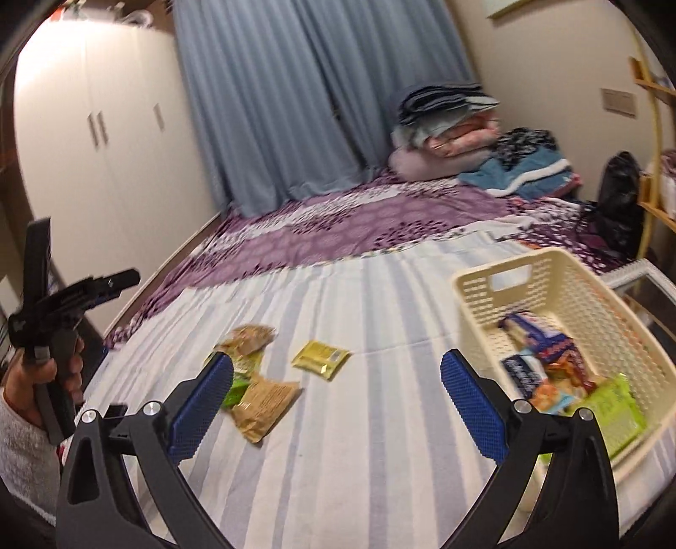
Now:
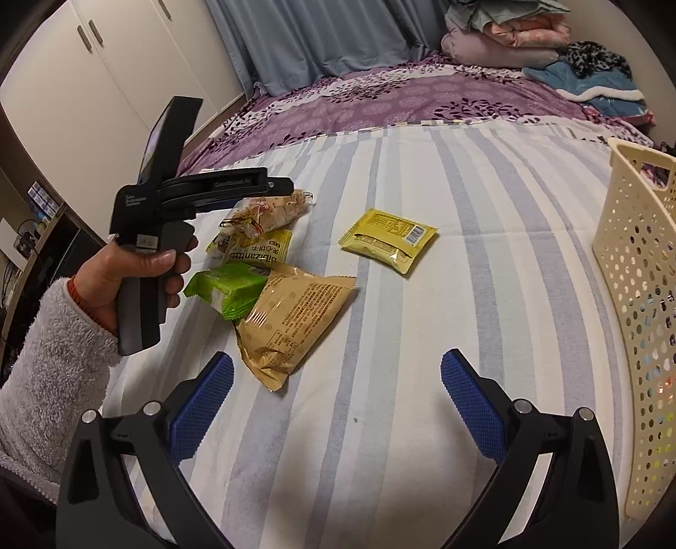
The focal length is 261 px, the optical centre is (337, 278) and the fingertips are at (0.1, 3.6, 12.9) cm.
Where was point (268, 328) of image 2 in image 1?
[251, 409]
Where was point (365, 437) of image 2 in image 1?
[306, 464]
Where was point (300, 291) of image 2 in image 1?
[268, 389]
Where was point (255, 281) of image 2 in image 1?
[242, 384]
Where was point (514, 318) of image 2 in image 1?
[392, 397]
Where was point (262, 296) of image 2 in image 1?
[246, 392]
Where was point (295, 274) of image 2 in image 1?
[265, 380]
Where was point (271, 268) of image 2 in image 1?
[251, 376]
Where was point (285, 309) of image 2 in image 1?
[260, 398]
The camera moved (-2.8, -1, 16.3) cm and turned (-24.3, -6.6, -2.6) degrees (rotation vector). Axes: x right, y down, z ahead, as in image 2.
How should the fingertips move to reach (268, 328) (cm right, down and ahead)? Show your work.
Same point in image 1: (251, 409)
Lens distortion: too large to triangulate
Estimated depth: about 18.2 cm
Right of the camera: about -5.0 cm
Down from the camera: about 3.6 cm
From the fingertips = (right, down, depth) - fingertips = (-5.0, 3.6, 18.2) - (0.1, 3.6, 12.9) = (-5.1, 0.0, 5.3) cm
Between the fingers? no
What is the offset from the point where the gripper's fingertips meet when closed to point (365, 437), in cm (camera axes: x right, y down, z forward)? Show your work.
Same point in image 1: (306, 464)
Lens distortion: too large to triangulate
Estimated depth: about 14.3 cm
Right of the camera: about 1.8 cm
Down from the camera: about 10.1 cm
From the fingertips = (right, down, depth) - fingertips = (1.8, 10.1, 14.3) - (0.1, 3.6, 12.9) = (1.7, 6.5, 1.4) cm
Between the fingers? no
